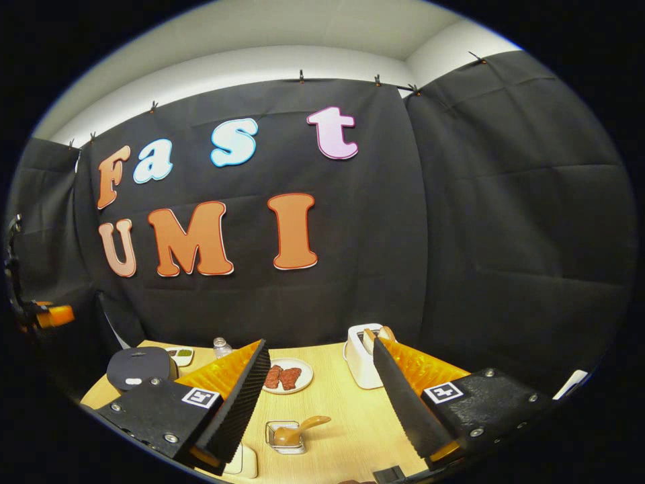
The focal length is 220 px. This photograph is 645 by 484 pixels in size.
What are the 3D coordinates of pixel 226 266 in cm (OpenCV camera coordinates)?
(-36.5, 10.5, 75.2)

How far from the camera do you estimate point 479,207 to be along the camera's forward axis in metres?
0.59

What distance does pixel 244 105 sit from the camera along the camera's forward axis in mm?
683

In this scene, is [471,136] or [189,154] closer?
[471,136]

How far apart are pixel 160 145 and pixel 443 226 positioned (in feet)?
4.12

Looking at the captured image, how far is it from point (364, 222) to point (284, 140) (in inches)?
18.77

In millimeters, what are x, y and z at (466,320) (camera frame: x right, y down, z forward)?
(548, 331, 621)

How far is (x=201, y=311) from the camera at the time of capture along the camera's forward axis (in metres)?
0.76

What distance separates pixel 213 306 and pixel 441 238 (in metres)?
0.98

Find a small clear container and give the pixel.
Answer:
[287,437]

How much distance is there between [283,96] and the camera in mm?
703

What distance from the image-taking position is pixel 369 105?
0.76 m

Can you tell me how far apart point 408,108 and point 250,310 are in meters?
1.30

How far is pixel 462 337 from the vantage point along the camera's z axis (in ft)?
2.04

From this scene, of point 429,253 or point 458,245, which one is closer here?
point 458,245

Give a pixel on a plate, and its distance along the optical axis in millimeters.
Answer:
(304, 376), 567 millimeters

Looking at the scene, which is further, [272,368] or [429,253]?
[429,253]

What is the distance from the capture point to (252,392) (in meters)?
0.09

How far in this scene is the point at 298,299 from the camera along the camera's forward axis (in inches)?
31.81
